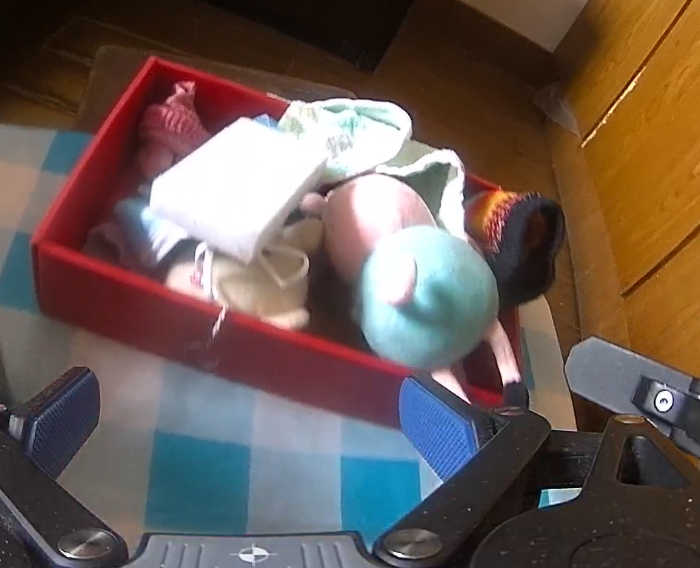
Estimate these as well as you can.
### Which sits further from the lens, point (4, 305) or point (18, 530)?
point (4, 305)

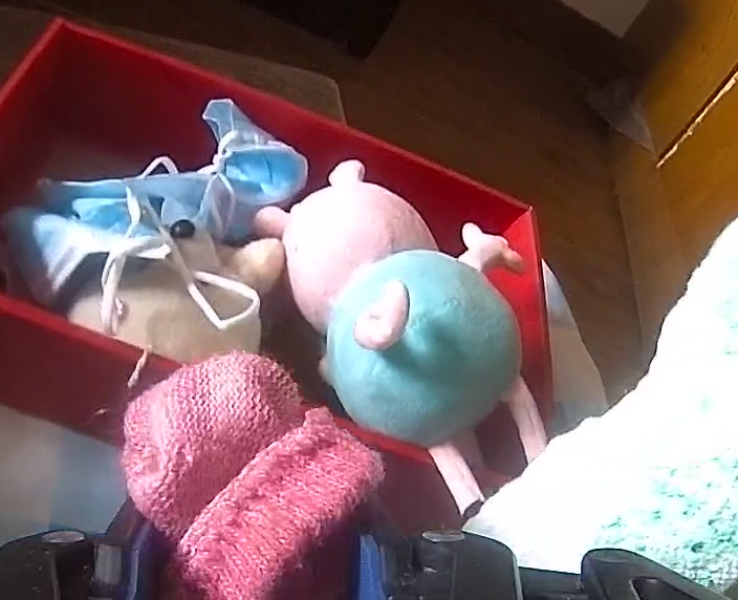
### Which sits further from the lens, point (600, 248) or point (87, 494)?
point (600, 248)

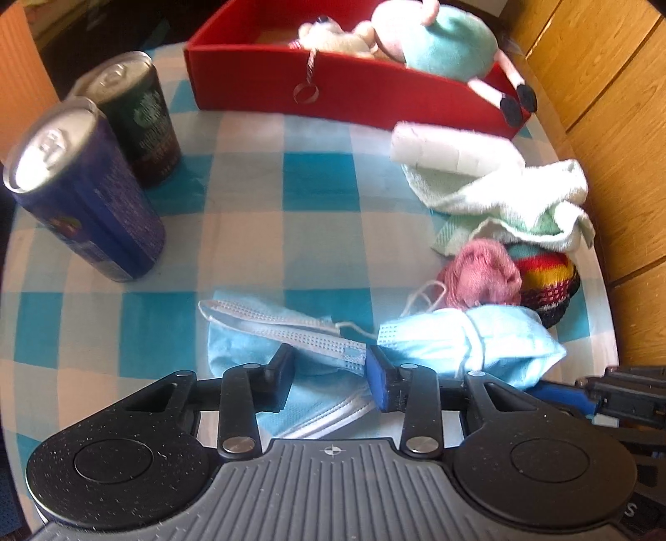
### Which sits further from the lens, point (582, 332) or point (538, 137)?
point (538, 137)

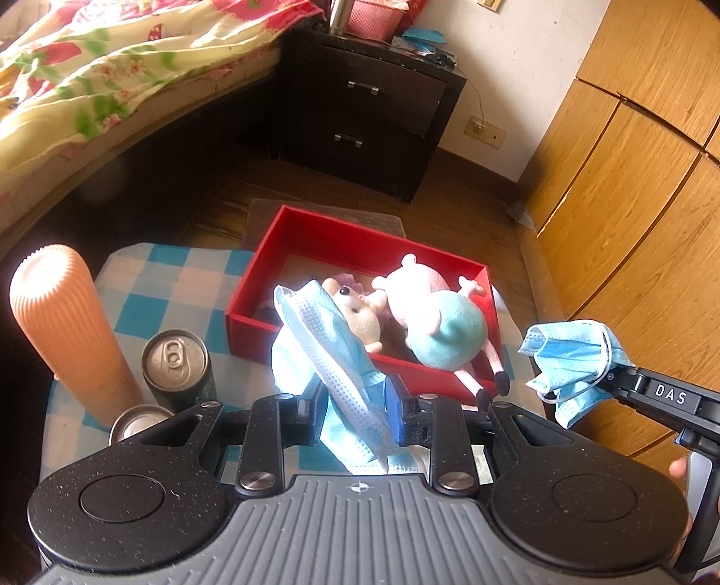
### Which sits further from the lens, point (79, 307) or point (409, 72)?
point (409, 72)

